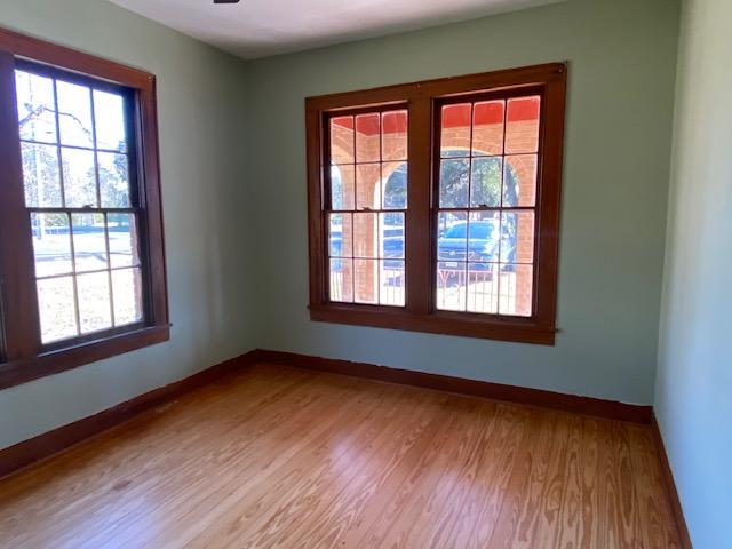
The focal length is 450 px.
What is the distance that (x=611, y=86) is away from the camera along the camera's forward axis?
286 cm

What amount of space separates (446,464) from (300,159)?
2.68 meters

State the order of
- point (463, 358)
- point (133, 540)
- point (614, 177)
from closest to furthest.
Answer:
1. point (133, 540)
2. point (614, 177)
3. point (463, 358)

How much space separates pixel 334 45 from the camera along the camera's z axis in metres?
3.66

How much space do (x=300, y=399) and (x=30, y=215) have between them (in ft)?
6.88

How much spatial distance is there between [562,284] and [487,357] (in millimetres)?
759

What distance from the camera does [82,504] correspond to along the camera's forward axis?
221 cm

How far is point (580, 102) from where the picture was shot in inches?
116

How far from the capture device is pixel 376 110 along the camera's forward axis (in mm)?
3643

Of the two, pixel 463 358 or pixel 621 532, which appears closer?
pixel 621 532

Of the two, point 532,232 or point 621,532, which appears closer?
point 621,532

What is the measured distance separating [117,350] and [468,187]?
2.71m

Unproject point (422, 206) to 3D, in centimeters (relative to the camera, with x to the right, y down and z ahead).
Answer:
(44, -52, 350)

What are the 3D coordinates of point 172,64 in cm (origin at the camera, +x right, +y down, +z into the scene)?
(-143, -155, 335)

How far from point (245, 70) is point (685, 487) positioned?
422 cm

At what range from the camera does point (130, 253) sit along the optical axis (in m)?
3.21

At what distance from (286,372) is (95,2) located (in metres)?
3.01

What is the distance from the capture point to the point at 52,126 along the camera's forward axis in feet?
8.72

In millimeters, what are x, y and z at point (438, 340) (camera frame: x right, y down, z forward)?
(571, 517, 3570)

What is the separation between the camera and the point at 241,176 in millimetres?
4082

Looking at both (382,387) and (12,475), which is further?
(382,387)

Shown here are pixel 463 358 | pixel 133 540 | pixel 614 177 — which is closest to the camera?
pixel 133 540

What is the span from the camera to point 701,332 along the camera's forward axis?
186cm
